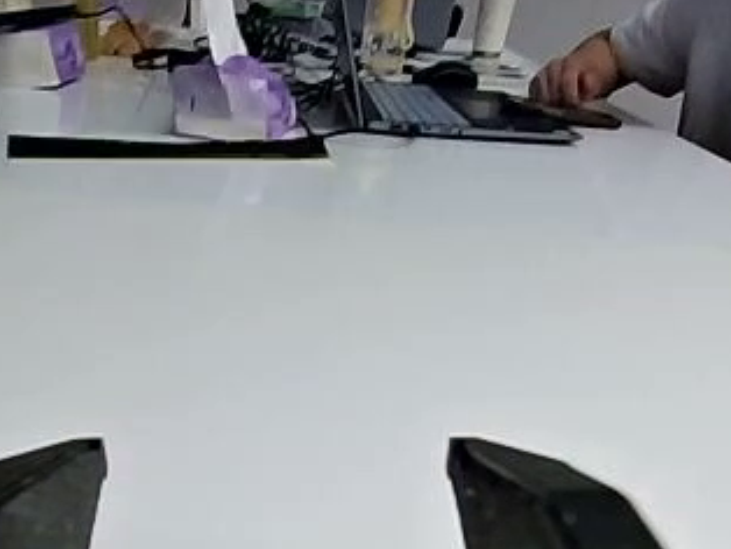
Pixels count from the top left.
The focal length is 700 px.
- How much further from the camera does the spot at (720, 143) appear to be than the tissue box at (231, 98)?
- 11.2 inches.
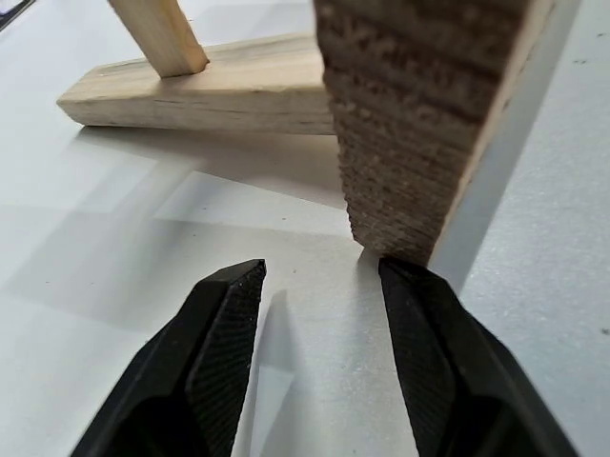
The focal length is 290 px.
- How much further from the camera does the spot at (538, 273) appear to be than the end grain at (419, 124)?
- 1.3 inches.
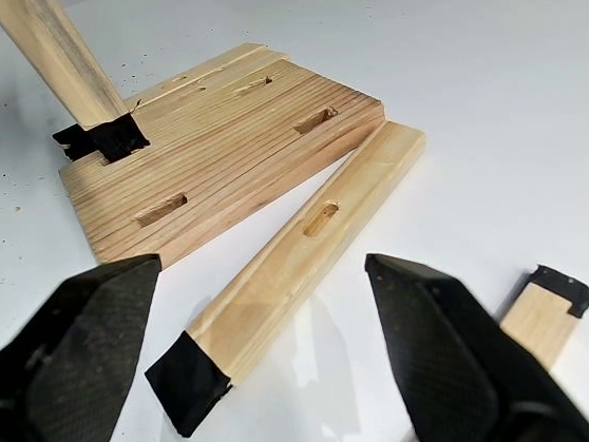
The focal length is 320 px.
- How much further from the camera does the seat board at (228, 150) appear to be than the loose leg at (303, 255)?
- 2.4 inches.
